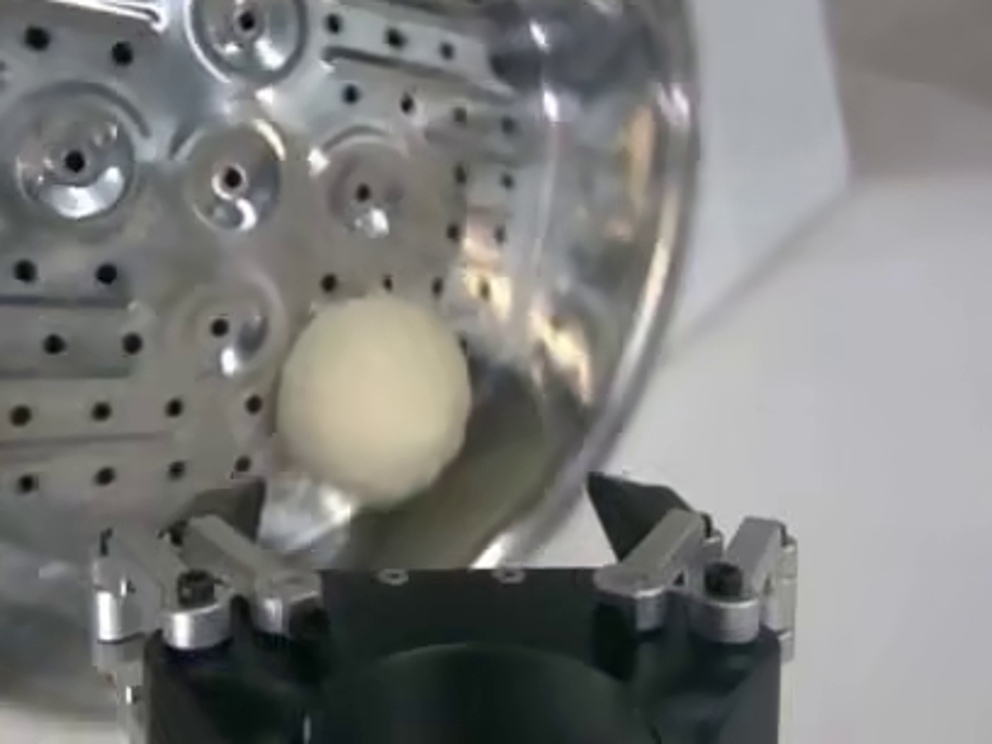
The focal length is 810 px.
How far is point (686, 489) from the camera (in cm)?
53.2
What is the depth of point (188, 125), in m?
0.263
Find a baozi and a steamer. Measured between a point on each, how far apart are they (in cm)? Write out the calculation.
Baozi: at (375, 407), depth ≈ 28.4 cm
Steamer: at (76, 166), depth ≈ 24.7 cm
Offset across the image ≈ 12.0 cm
Depth offset = 28.4 - 24.7 = 3.7 cm
Straight-line distance = sqrt(offset across the image^2 + depth offset^2) = sqrt(12.0^2 + 3.7^2) = 12.6 cm
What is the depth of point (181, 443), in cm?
28.4
